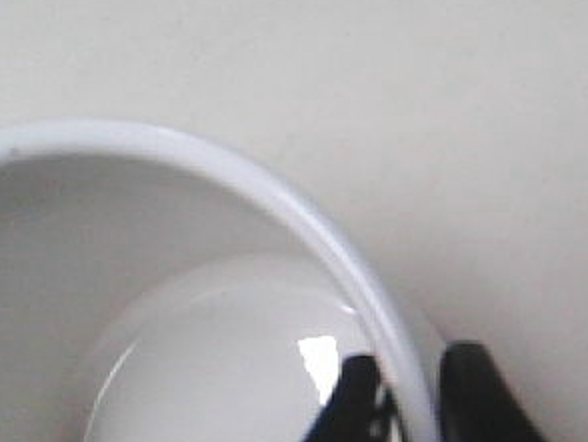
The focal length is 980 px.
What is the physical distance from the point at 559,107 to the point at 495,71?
17 millimetres

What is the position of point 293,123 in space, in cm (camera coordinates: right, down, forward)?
(0.0, -2.2, 22.5)

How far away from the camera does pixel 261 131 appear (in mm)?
225

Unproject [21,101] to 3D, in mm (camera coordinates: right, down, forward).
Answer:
(-61, -27, 230)

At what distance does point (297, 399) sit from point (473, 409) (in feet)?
0.269

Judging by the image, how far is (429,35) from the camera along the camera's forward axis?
0.743 feet

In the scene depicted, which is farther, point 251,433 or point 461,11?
point 461,11

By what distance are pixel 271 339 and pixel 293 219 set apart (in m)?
0.064

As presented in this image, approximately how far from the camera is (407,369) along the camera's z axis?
107mm

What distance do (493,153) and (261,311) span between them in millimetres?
74

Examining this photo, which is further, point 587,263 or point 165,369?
point 587,263

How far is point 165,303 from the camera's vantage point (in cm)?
17.8

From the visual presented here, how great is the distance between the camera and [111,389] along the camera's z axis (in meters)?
0.181

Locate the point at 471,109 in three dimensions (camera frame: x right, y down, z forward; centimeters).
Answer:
(4.1, -2.6, 22.3)

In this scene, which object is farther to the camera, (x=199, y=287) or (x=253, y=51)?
(x=253, y=51)

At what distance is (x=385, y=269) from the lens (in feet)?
0.715

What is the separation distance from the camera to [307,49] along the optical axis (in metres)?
0.228

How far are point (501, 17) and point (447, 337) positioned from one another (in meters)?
0.076

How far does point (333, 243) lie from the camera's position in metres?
0.114

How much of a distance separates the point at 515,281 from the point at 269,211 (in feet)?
0.364

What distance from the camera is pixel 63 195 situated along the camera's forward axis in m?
0.139
